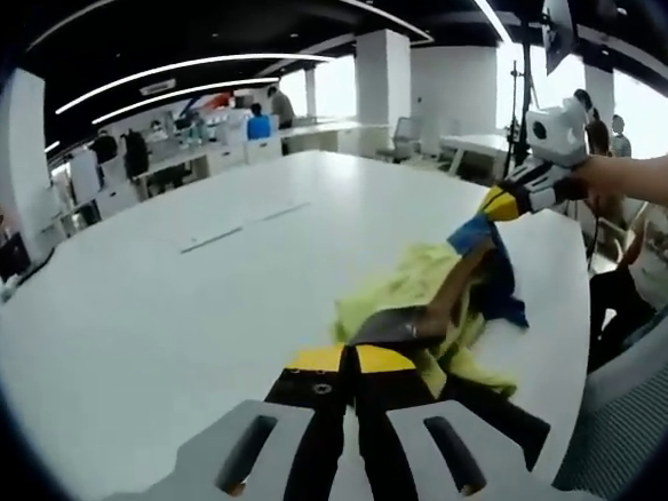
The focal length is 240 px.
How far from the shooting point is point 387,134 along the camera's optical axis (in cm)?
339.2

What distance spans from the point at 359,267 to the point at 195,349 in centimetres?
23.0

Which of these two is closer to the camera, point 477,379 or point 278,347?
point 477,379

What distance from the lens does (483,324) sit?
213mm

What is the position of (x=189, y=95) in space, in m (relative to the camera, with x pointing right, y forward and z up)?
(-4.068, 4.772, 4.178)

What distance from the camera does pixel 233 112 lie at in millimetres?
2066

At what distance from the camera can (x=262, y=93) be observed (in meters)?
5.786

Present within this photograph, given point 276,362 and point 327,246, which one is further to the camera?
point 327,246

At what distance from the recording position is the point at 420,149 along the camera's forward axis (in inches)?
116.38

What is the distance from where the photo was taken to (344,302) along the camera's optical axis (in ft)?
0.768

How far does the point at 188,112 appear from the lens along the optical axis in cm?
434.2

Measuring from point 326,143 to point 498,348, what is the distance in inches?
126.53

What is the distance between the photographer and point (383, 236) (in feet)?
1.280

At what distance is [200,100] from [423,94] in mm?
5519

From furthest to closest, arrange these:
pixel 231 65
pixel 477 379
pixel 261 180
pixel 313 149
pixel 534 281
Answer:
pixel 231 65 > pixel 313 149 > pixel 261 180 > pixel 534 281 > pixel 477 379

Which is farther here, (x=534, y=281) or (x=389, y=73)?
(x=389, y=73)

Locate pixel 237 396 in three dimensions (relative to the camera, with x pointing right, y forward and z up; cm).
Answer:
(-8.6, 17.3, -12.8)

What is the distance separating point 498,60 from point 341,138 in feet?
11.552

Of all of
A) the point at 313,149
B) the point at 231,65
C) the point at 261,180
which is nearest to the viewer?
the point at 261,180

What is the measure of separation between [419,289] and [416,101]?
5.336 meters

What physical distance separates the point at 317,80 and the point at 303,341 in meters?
6.518

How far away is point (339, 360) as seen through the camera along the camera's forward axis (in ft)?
0.312

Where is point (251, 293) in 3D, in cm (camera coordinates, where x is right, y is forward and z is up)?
(-10.4, 29.0, -5.4)
